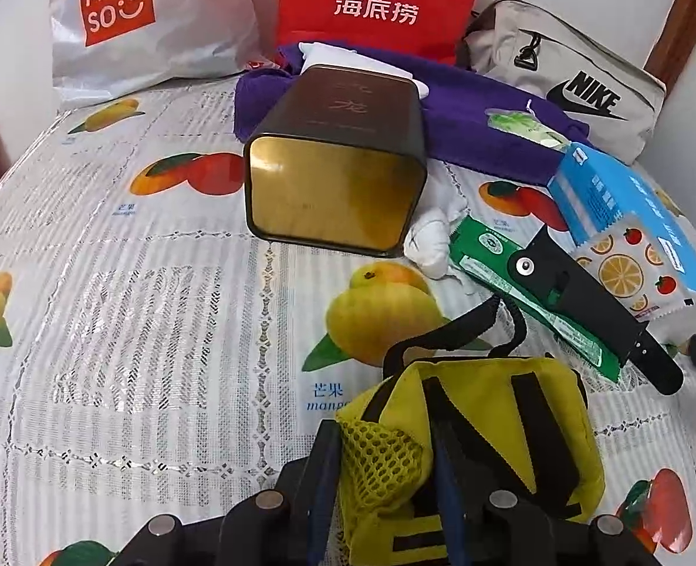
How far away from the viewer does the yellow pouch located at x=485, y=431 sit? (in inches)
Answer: 4.7 inches
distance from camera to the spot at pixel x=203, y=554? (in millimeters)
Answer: 59 millimeters
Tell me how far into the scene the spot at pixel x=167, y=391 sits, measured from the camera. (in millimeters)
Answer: 124 millimeters
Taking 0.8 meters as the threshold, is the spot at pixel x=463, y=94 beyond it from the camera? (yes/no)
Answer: No
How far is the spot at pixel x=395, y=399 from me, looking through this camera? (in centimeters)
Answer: 11.3 centimeters
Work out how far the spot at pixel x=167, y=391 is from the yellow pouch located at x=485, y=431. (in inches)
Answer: 4.9 inches
